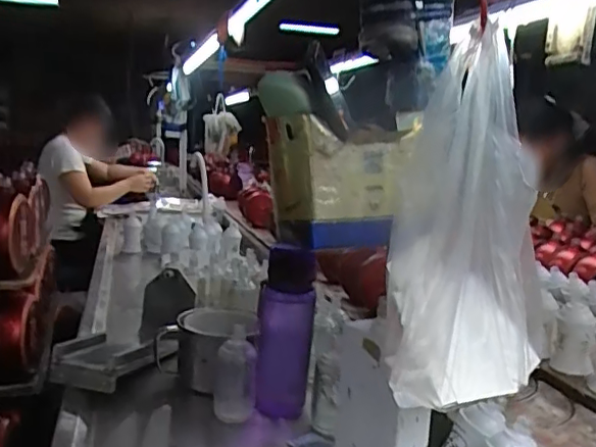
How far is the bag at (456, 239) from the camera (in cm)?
51.5
